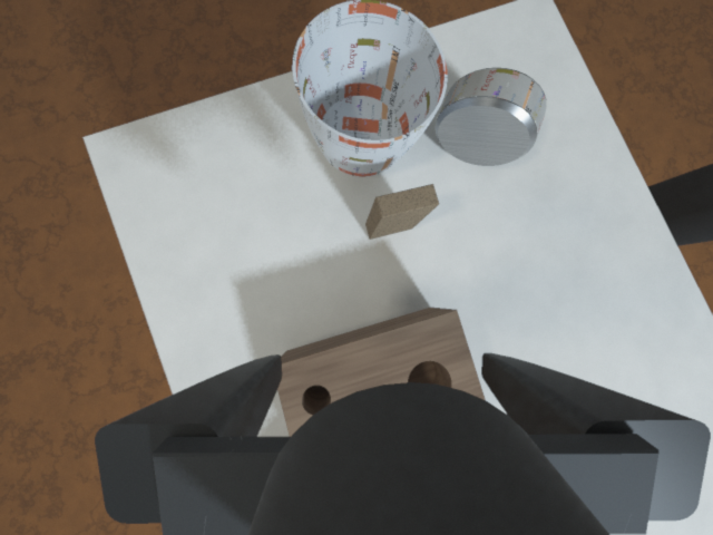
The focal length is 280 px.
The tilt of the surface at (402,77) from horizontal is 80°.
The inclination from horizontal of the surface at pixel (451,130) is 90°.
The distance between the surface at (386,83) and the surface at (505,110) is 118 mm.
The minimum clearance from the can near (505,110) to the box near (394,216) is 73 mm.
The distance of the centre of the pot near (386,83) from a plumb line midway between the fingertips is 194 mm.
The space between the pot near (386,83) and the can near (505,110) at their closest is 12 mm.
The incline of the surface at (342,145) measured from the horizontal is 86°.
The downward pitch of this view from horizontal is 83°.
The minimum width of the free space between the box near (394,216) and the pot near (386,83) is 34 mm.
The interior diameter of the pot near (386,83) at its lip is 108 mm.
